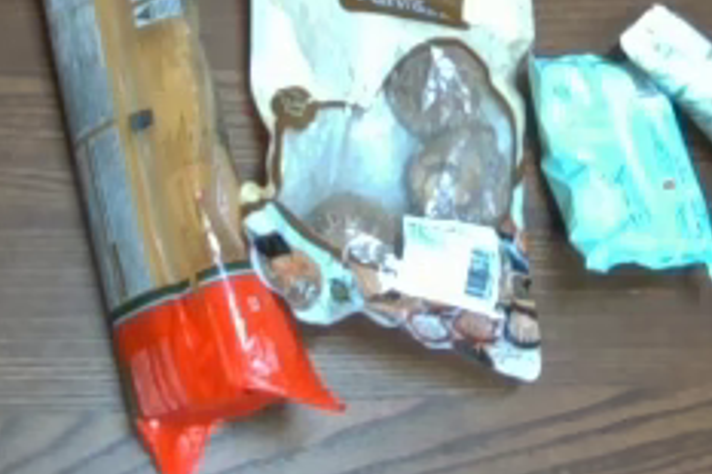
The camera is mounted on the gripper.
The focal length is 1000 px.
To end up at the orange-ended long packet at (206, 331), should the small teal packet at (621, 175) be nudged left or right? Left.
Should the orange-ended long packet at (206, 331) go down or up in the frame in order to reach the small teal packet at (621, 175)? Up.
